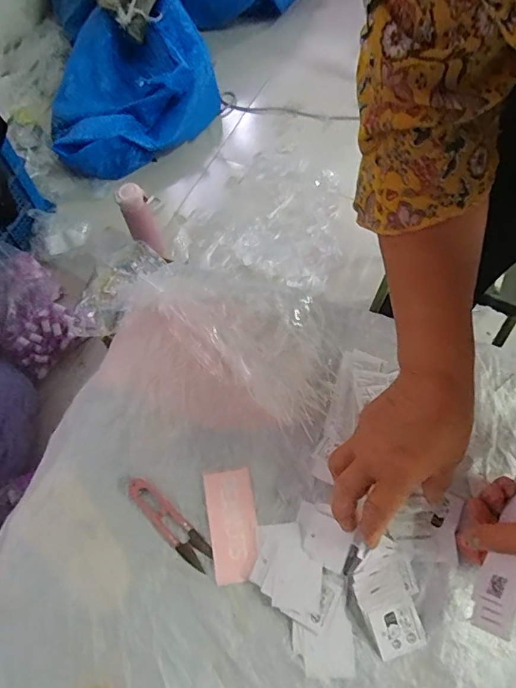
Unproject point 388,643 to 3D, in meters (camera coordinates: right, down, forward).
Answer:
(0.108, 0.249, 0.374)

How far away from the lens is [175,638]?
14.81 inches

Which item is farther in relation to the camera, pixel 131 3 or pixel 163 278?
pixel 131 3

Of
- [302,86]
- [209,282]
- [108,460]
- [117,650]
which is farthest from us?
[302,86]

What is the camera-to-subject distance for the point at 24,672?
367 millimetres

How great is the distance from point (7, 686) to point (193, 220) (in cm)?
104.5

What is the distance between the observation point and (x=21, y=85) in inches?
57.06

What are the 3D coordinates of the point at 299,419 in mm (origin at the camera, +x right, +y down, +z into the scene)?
(40, 72, 429)

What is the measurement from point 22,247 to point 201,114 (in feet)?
2.139

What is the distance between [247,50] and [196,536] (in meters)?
1.561

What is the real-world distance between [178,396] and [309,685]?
0.878 feet

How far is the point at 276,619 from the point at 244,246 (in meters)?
0.929

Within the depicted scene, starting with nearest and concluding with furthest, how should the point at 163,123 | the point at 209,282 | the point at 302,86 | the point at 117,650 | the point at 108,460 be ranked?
the point at 117,650, the point at 108,460, the point at 209,282, the point at 163,123, the point at 302,86

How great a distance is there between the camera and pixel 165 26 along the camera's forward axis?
4.265 feet

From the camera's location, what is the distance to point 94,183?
129.8 centimetres

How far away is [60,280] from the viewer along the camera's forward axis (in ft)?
3.615

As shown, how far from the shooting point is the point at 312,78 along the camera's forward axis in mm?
1474

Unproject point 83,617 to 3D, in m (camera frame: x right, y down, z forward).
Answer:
(-0.148, 0.232, 0.382)

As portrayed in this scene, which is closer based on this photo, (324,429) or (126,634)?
(126,634)

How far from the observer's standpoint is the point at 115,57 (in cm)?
133.7

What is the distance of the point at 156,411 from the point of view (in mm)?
446

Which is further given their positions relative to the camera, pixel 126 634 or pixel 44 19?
pixel 44 19

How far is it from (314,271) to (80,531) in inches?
34.40
